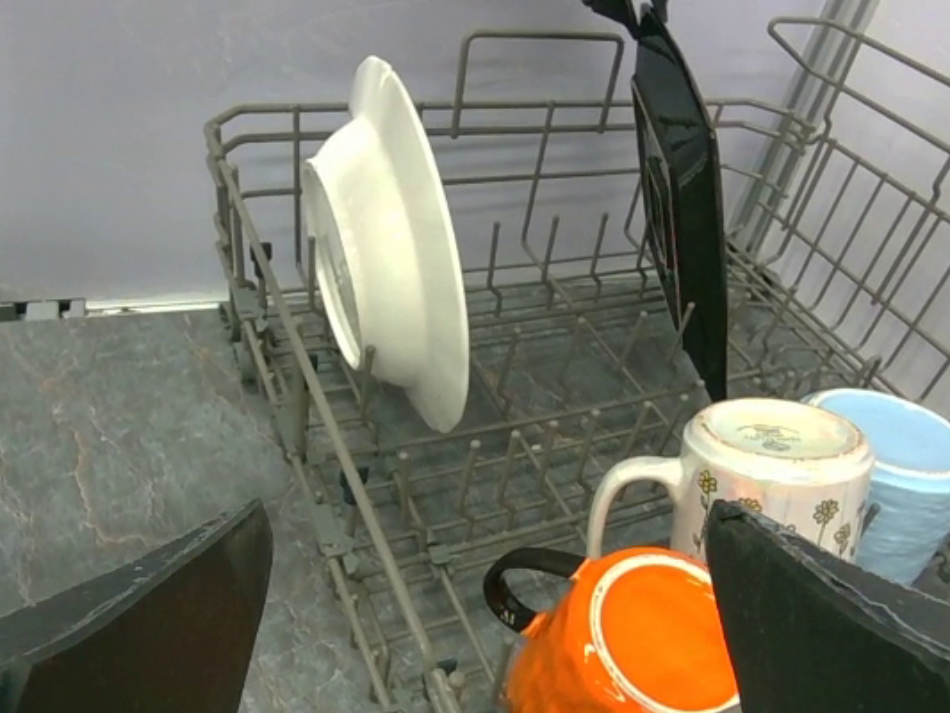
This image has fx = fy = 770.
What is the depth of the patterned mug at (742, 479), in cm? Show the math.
True span ≈ 11.8 cm
Edge pixels: (603, 479), (870, 479)
Apparent span = 870 - 603 = 267 px
Depth = focal length × true span / apparent span = 770 × 11.8 / 267 = 34.0 cm
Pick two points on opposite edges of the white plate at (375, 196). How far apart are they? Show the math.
True span ≈ 17.8 cm
Edge pixels: (349, 98), (420, 416)
Apparent span = √((420 - 349)² + (416 - 98)²) = 326 px
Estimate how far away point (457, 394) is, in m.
0.389
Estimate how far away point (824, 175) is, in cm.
64.8
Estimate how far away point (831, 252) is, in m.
0.657
